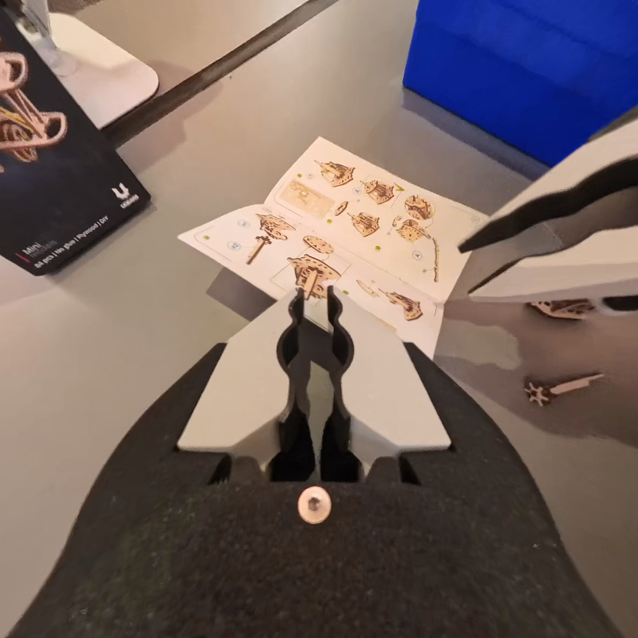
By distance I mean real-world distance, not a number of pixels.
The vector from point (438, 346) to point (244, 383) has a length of 0.155 m.
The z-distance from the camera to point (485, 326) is 0.198 m.
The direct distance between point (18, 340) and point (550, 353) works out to 0.366 m.
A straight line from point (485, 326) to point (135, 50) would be 0.420 m long.
